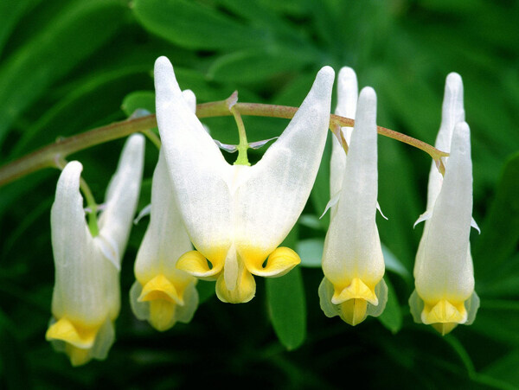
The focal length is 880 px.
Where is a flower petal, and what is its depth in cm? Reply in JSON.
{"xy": [193, 166], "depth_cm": 6.1}
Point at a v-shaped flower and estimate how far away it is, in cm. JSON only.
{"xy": [240, 192], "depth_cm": 6.1}
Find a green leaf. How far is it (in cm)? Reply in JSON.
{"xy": [256, 65], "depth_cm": 8.3}
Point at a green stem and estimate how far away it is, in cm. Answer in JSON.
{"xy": [87, 198], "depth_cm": 7.1}
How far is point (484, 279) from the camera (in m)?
0.081
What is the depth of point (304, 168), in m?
0.062
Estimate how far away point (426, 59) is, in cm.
11.2
